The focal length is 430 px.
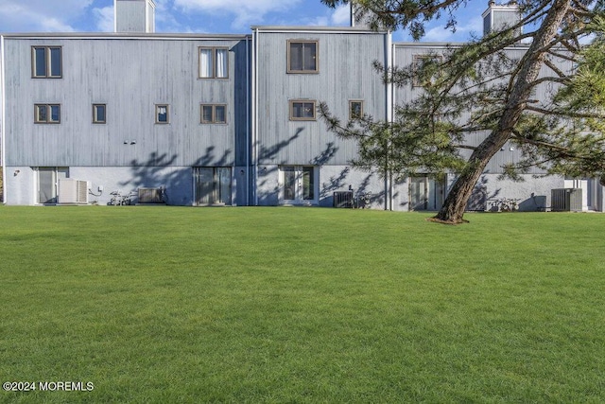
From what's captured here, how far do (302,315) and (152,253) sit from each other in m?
4.24

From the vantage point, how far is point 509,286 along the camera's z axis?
5.64 m

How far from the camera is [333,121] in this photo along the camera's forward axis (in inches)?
471

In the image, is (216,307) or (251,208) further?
(251,208)

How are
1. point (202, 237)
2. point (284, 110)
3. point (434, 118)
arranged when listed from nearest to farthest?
1. point (202, 237)
2. point (434, 118)
3. point (284, 110)

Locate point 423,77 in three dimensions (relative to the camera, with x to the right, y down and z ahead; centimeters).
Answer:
(345, -354, 1217)

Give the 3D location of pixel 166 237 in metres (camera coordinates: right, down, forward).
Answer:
(-2.90, 0.77, 9.17)

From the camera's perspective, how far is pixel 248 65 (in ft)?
72.1

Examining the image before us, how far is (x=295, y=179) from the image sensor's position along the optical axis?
864 inches

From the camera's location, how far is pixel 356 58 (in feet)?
71.7

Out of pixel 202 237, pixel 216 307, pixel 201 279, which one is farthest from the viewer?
pixel 202 237

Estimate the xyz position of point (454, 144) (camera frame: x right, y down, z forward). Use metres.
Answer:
(4.42, -1.68, 12.48)

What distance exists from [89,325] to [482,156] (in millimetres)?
10168

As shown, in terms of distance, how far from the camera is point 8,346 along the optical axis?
3.55 m

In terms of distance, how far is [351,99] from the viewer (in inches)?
862

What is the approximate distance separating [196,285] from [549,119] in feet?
38.4

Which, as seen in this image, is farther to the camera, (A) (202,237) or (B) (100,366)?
(A) (202,237)

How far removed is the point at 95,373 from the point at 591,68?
9016 millimetres

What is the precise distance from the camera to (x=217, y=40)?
22094mm

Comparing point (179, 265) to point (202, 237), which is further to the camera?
point (202, 237)

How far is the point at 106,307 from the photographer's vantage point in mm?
4699

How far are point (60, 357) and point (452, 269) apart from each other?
5.35 meters

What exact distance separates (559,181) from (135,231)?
21.7m
